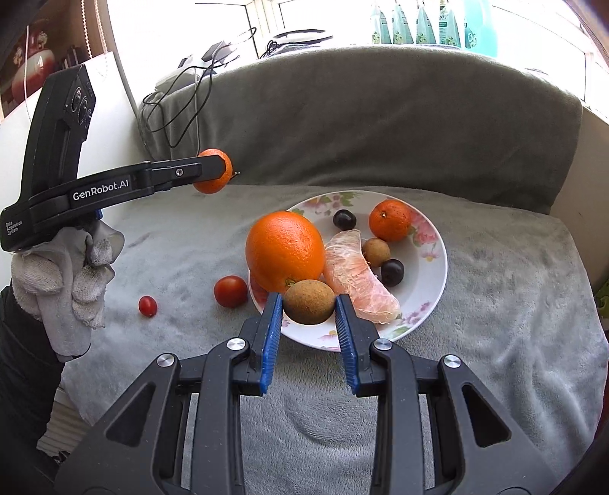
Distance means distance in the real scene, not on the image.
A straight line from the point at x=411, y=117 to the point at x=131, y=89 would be 0.57 meters long.
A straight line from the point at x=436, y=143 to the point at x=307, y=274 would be 0.24 meters long.
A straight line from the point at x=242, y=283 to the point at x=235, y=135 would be 0.26 meters long.
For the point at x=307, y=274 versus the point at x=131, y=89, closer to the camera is the point at x=307, y=274.
